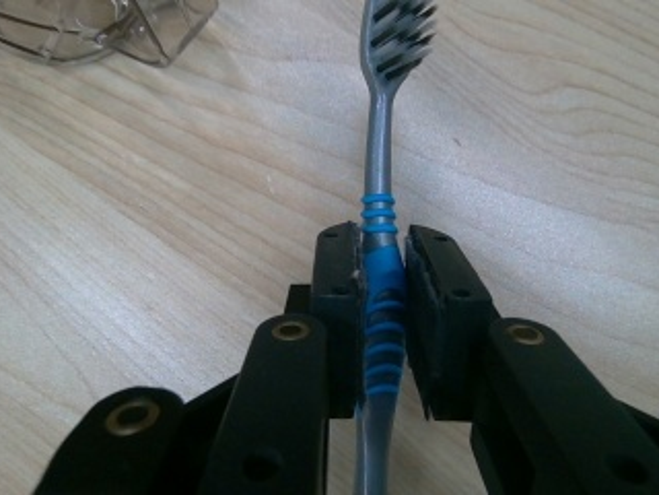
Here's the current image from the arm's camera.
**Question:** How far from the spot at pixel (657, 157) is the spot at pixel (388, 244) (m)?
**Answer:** about 0.096 meters

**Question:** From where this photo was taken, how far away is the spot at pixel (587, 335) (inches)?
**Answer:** about 4.9 inches

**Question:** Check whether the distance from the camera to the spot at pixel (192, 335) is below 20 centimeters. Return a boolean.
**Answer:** true

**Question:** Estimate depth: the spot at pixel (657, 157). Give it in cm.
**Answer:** about 13.1 centimeters

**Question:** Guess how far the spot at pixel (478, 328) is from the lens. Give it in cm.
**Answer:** about 7.6 centimeters

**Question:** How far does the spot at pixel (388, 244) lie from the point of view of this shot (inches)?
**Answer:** about 3.8 inches

